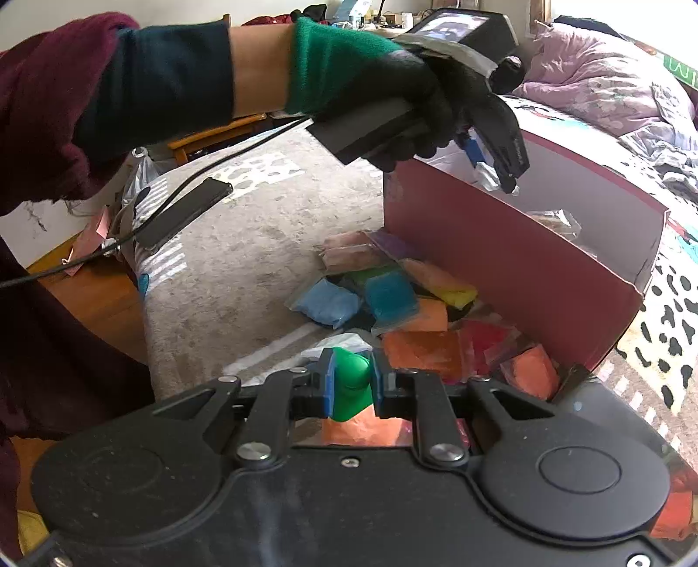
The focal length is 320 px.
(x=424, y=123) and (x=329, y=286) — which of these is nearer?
(x=424, y=123)

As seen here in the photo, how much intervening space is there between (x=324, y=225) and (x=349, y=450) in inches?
13.69

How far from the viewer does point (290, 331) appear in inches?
11.16

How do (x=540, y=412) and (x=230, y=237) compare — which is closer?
(x=540, y=412)

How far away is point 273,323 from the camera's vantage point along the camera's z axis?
0.291 m

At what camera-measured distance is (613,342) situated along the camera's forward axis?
0.578 ft

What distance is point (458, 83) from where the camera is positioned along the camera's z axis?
0.195 metres

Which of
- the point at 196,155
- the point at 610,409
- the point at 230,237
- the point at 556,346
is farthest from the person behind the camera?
the point at 196,155

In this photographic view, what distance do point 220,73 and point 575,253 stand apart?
0.258m

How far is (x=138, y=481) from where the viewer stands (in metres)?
0.040

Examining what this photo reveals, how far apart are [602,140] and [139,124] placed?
3.370ft

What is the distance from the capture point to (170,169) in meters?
1.110

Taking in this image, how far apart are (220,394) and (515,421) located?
2.93 inches

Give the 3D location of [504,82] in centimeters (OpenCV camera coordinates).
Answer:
(75.9, -98.4, 124.5)

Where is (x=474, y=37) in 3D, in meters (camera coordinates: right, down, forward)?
(0.092, -0.182, 0.178)

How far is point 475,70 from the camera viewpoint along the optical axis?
187mm

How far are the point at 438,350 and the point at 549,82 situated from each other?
1.203 meters

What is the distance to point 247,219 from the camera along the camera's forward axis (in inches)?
16.16

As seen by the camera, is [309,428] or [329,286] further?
[329,286]

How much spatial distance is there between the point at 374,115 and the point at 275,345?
7.94 inches

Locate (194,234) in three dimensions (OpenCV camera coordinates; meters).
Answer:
(-0.211, -0.065, 0.402)

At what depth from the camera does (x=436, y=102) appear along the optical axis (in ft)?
0.660

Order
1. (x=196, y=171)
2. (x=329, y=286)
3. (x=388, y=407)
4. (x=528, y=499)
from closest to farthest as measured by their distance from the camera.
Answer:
(x=528, y=499)
(x=388, y=407)
(x=329, y=286)
(x=196, y=171)
